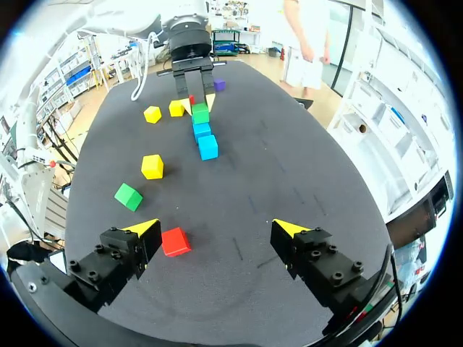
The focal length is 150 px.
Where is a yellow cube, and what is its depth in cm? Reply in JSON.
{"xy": [152, 165], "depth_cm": 23.1}
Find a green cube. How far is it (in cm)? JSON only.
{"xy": [126, 195], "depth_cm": 19.8}
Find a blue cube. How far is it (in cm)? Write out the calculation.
Pixel: (207, 144)
Edges: (206, 136), (210, 158)
Size in the image = √((210 − 206)² + (158 − 136)²) = 22 px
Actual size ≈ 4.0 cm
Distance from the camera = focal length × actual size ÷ size in the image = 150 × 4.0 ÷ 22 = 27.3 cm
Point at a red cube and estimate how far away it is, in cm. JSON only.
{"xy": [176, 245], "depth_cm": 16.3}
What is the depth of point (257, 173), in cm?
26.2
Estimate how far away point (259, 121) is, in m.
0.347
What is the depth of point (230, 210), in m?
0.223
